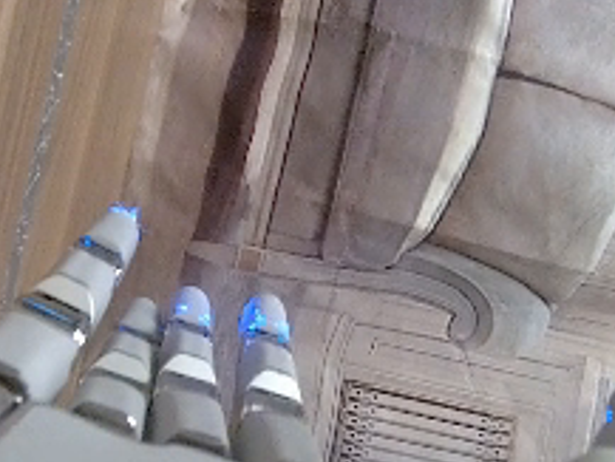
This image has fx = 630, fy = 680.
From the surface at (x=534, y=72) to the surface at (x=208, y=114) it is 12 inches.
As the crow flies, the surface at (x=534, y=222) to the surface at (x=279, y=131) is 10 inches.
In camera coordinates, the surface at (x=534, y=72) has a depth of 24 inches.
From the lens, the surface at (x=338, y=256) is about 23 inches away.
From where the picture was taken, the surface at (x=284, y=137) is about 23 inches away.
